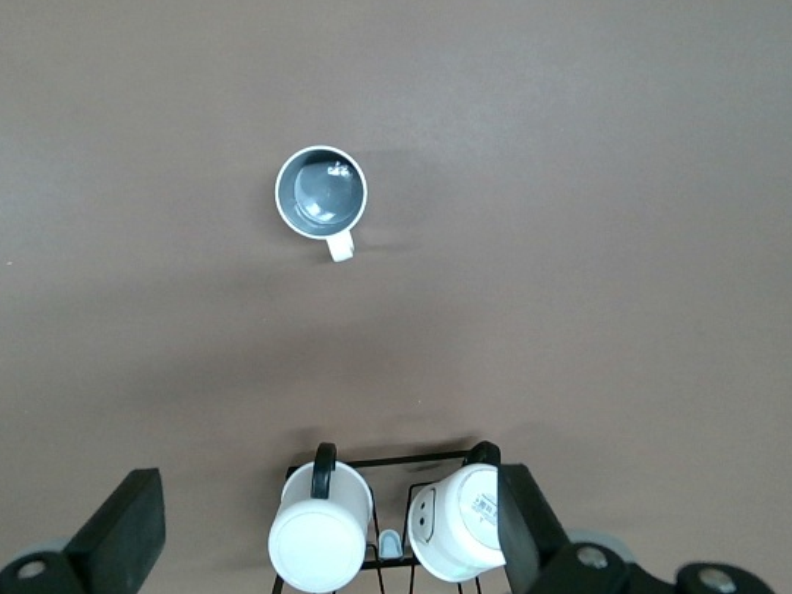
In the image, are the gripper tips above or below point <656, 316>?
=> below
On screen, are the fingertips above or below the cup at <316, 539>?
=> above
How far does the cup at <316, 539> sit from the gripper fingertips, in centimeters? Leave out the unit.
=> 38.1
